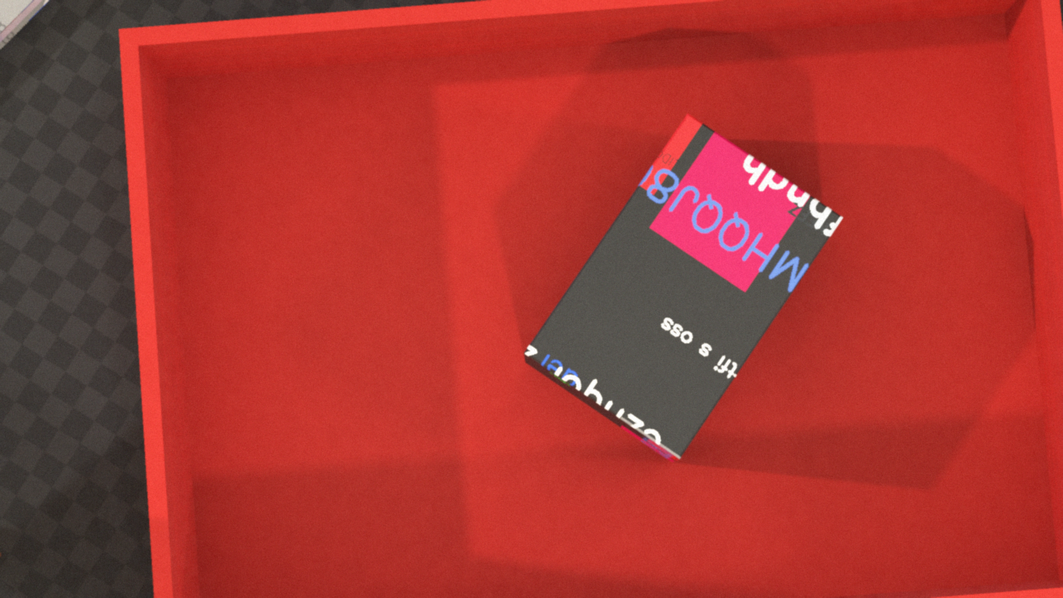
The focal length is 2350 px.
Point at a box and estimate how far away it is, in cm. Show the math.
Pixel: (681, 288)
Edge pixels: (598, 411), (765, 165)
Apparent size = sqrt((765 - 598)**2 + (411 - 165)**2) = 297 px
Actual size ~ 12.1 cm
Depth = focal length * actual size / apparent size = 2350 * 12.1 / 297 = 95.7 cm
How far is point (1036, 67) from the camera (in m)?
0.97
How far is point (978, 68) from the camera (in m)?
1.02
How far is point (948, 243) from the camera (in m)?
1.01
